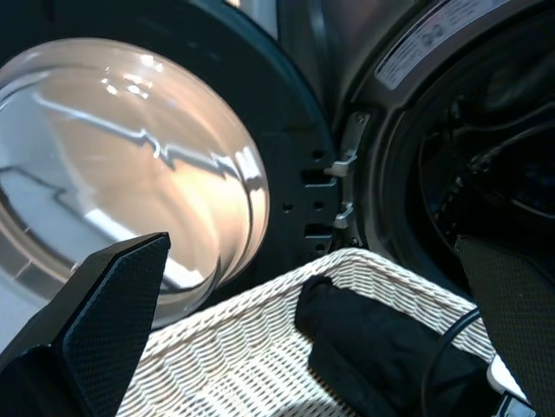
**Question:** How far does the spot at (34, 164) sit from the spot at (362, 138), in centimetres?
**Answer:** About 29.6 centimetres

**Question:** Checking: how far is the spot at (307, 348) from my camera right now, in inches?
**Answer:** About 12.9 inches

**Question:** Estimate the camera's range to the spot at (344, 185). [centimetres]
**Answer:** About 36.1 centimetres

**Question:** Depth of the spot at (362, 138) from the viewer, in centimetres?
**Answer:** About 33.9 centimetres

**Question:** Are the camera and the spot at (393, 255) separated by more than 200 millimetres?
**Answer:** Yes

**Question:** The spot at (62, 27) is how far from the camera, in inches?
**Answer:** About 10.2 inches

